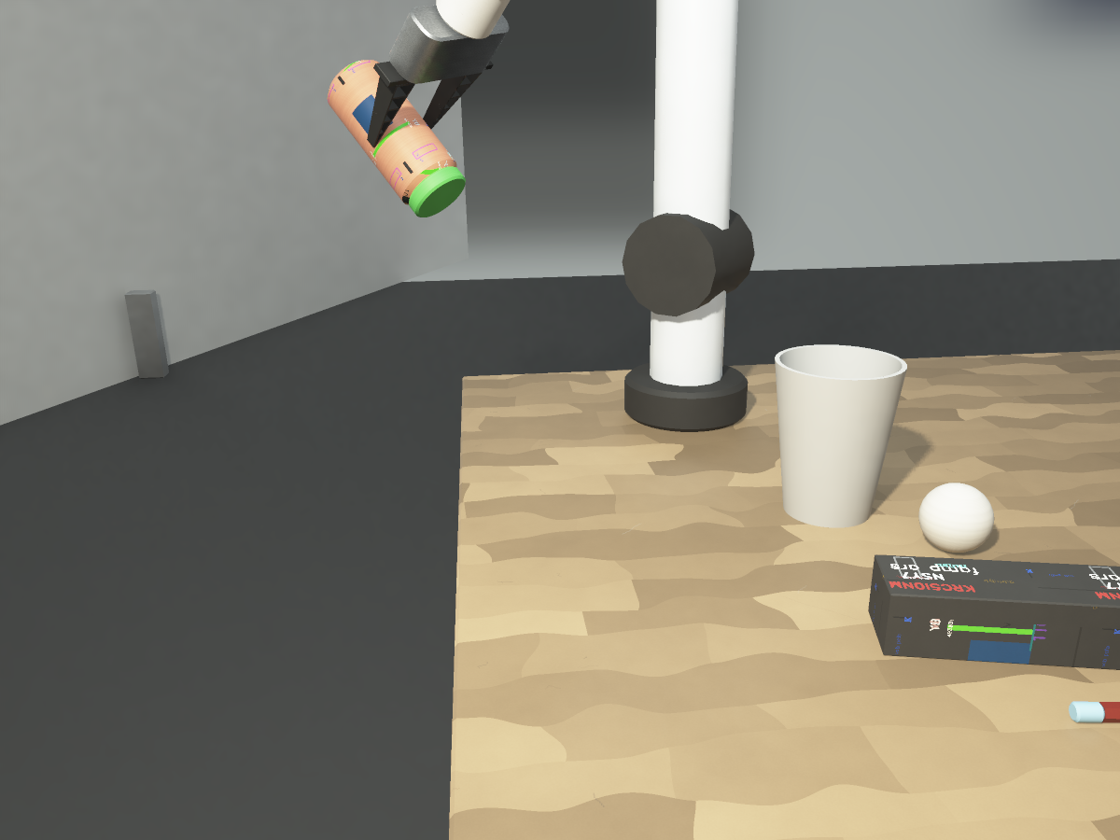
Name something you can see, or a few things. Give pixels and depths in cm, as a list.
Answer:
- cup (834, 429): 56.8 cm

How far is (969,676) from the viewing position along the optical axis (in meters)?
0.45

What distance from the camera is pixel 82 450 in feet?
8.45

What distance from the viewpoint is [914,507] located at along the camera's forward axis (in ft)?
2.06

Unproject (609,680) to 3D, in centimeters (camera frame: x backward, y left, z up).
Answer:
(-44.7, -2.4, -12.8)

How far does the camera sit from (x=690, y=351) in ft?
2.52

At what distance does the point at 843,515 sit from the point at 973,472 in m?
0.15

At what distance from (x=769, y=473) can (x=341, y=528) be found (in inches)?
61.44

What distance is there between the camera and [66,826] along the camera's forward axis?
4.076 feet

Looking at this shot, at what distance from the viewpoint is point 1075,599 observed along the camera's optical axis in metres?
0.44

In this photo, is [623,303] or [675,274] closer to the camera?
[675,274]

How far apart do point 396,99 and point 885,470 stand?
0.53 meters

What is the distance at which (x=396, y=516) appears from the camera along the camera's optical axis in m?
2.14

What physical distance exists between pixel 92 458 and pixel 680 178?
7.491 ft

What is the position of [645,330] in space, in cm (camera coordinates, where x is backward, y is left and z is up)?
(-376.7, -35.3, 36.8)

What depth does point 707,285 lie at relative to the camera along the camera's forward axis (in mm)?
722

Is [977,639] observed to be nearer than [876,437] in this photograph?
Yes

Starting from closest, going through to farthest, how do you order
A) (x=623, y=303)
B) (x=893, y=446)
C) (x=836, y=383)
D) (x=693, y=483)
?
(x=836, y=383)
(x=693, y=483)
(x=893, y=446)
(x=623, y=303)
